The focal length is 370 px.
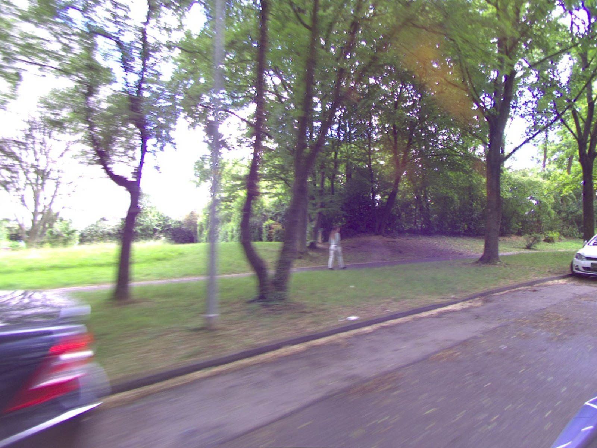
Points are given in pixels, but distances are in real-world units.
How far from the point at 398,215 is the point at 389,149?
4913 mm

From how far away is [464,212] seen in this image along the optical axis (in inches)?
1117

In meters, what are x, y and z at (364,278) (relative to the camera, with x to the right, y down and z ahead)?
(1.74, 1.39, 9.83)

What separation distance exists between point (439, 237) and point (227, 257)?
1726 centimetres

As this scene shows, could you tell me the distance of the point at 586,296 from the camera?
7835 mm

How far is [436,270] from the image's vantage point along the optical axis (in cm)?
1147

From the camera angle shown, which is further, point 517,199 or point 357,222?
point 517,199

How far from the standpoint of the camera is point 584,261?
1079 centimetres

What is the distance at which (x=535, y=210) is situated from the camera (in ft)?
108

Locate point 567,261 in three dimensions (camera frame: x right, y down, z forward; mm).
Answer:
(10087, 1349, 13854)

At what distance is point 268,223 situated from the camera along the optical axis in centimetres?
2606

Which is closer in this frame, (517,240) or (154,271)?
(154,271)

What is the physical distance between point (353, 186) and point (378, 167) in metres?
3.28

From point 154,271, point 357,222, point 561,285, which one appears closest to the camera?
point 561,285

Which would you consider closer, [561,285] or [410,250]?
[561,285]

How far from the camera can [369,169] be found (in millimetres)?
25914

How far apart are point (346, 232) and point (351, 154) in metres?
5.31

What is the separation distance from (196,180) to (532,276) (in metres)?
17.7

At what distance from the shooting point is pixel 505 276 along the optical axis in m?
10.1

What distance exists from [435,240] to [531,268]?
13.0 m

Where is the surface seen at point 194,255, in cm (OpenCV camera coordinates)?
(-428, 126, 1520)

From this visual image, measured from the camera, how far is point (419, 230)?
2752 centimetres

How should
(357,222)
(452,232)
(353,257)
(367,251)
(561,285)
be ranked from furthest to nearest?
(452,232)
(357,222)
(367,251)
(353,257)
(561,285)
